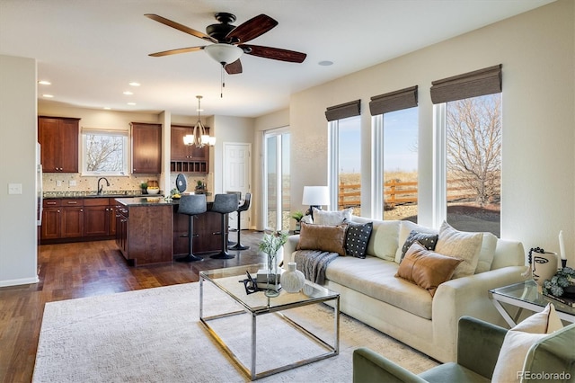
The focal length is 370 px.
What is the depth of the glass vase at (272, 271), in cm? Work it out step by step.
Opposite edges: (274, 254), (272, 297)
Actual span ≈ 34.6 cm
Span in the image = sqrt((274 - 272)^2 + (297 - 254)^2) = 43 px
Depth = focal length * actual span / span in the image = 370 * 34.6 / 43 = 297.7 cm
